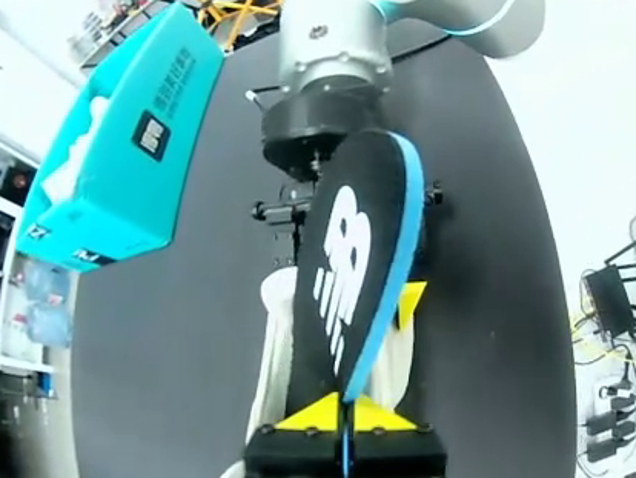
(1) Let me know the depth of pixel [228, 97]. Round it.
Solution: 47 cm
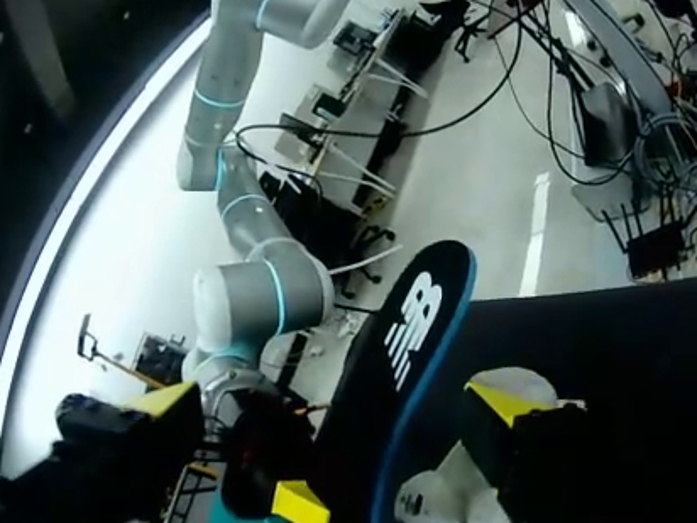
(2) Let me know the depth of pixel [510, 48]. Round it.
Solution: 240 cm
